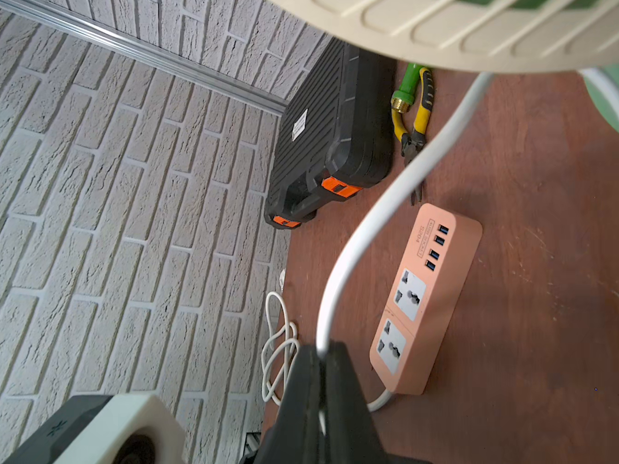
Q: how long is the power strip
A: It measures roughly 158 millimeters.
Q: Teleop here, how wide is the power strip so I can set the jaws?
A: Approximately 59 millimeters.
Q: Checking: how far is the power strip from my camera right now?
A: Around 266 millimeters.
